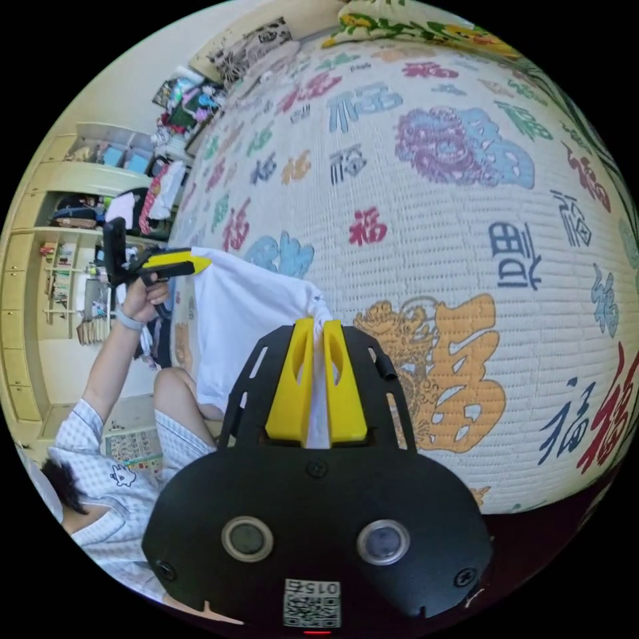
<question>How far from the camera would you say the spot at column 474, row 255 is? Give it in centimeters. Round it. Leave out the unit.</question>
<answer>13</answer>
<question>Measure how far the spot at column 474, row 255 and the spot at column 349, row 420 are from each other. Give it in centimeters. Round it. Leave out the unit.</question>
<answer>17</answer>
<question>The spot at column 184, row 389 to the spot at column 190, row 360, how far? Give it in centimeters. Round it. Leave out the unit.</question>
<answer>10</answer>
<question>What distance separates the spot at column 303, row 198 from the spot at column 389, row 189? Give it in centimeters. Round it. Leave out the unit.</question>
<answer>12</answer>
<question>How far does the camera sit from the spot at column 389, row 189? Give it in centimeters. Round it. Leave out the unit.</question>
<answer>16</answer>
